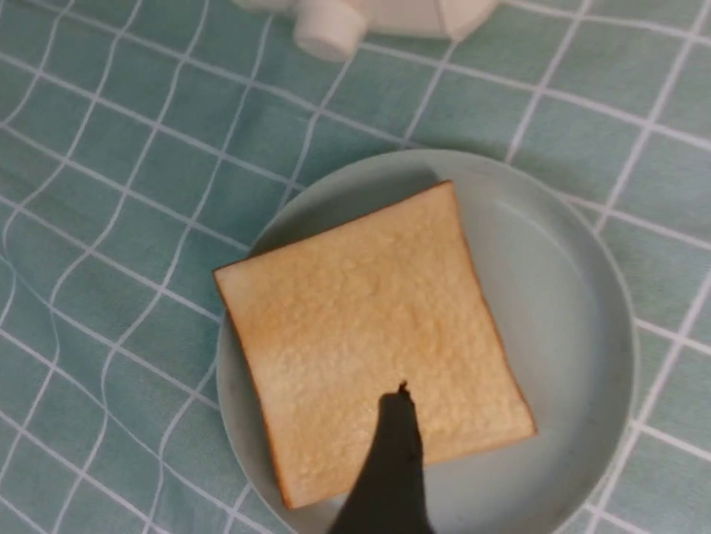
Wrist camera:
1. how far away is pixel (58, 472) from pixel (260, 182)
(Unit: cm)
around 19.3 cm
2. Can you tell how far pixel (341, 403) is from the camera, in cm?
around 28.7 cm
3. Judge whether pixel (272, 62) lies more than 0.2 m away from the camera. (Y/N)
Y
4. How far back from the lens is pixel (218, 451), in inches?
around 12.9 in
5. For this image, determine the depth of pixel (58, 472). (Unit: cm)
around 36.1 cm
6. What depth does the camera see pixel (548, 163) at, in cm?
around 30.7 cm
